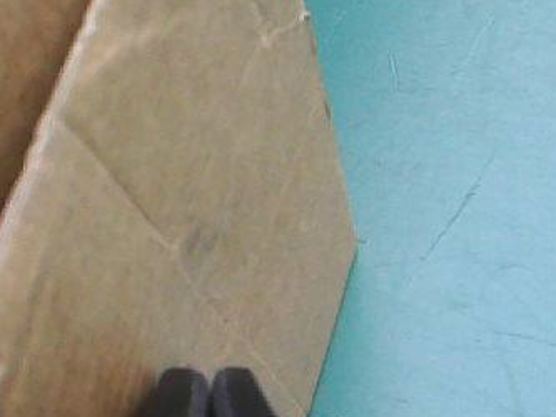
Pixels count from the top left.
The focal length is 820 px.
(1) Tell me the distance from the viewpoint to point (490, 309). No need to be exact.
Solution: 0.25 meters
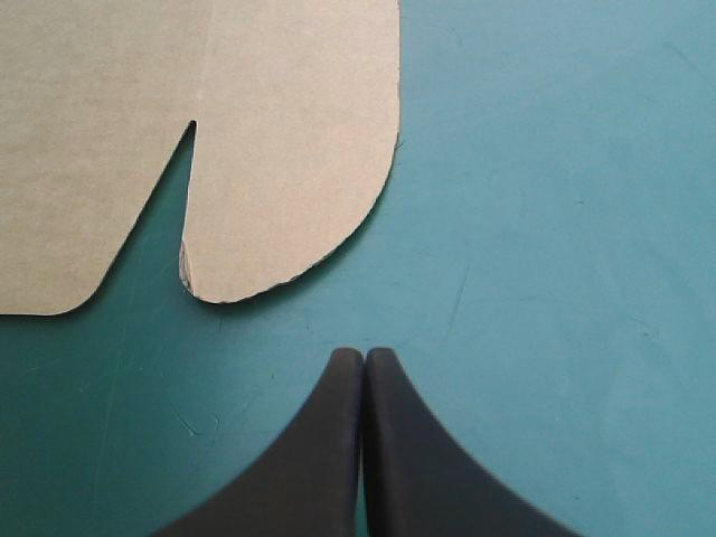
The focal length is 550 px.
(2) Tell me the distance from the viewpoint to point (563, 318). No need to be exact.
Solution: 0.23 meters
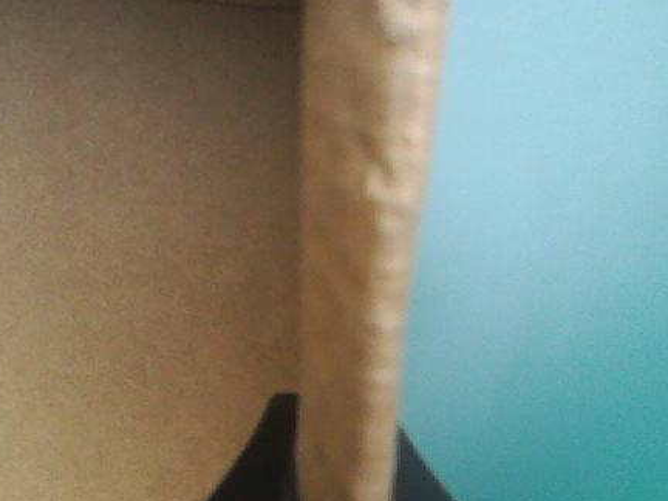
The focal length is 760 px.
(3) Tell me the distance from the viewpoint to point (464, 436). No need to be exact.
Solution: 0.21 meters
